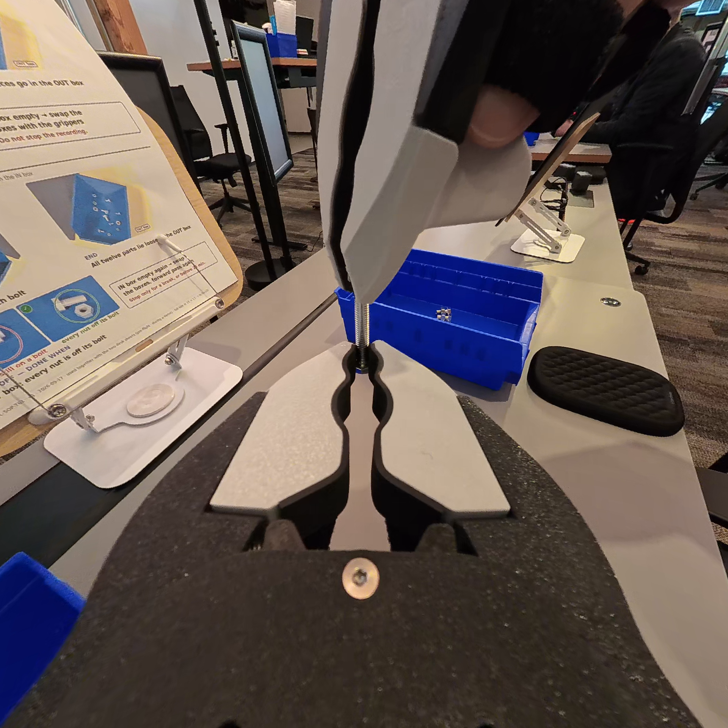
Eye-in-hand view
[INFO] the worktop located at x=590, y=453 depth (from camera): 37.5 cm.
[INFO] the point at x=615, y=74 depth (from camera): 8.8 cm.
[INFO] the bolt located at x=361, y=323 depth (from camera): 12.7 cm.
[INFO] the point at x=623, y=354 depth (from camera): 50.4 cm.
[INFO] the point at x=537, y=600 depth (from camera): 4.7 cm.
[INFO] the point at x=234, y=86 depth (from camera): 426.8 cm.
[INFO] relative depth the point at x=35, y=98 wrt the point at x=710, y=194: -308.1 cm.
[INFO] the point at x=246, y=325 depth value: 59.6 cm.
